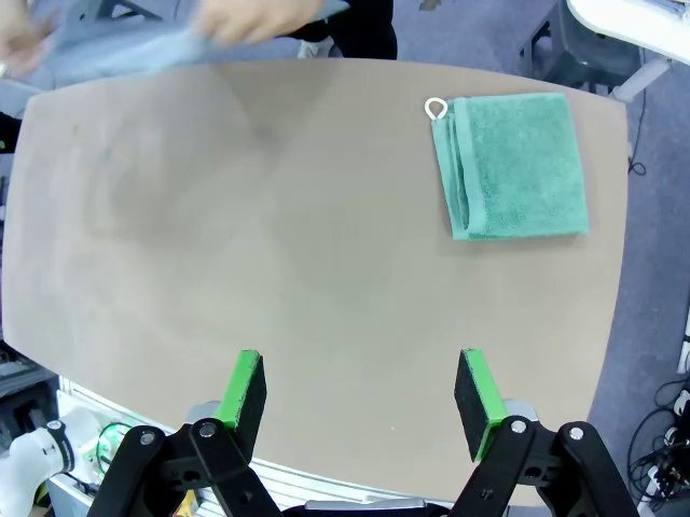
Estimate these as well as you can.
How far off is point (x=90, y=329) from whoever took this picture (inches)? A rough figure will do.

24 inches.

How much distance lies between point (x=90, y=329) and point (x=128, y=116), point to point (inches)? A rough figure will do.

15 inches.

In this picture, how far from the camera is point (x=509, y=219) (inches)? A rough figure will do.

17 inches.

Which would the camera see as farther away: point (x=128, y=116) or point (x=629, y=477)?

Point (x=629, y=477).

what depth is point (x=277, y=182) at
In inches, please. A rough figure will do.

21 inches.

closest to cam between point (x=554, y=129) and point (x=23, y=349)?

Point (x=554, y=129).

